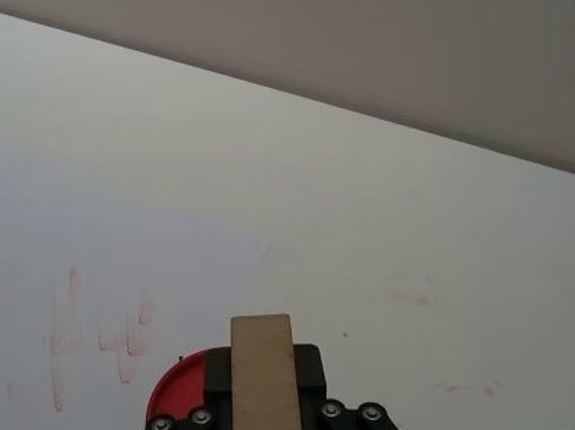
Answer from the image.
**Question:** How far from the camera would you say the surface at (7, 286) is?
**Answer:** I'd estimate 23.9 cm.

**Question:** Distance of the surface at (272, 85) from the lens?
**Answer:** Maybe 44.4 cm.

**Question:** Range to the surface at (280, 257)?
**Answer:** About 28.7 cm from the camera.

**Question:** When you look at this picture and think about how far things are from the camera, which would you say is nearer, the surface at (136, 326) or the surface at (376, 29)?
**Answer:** The surface at (136, 326).

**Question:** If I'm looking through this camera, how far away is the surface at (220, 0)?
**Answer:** It's 41.7 cm away.

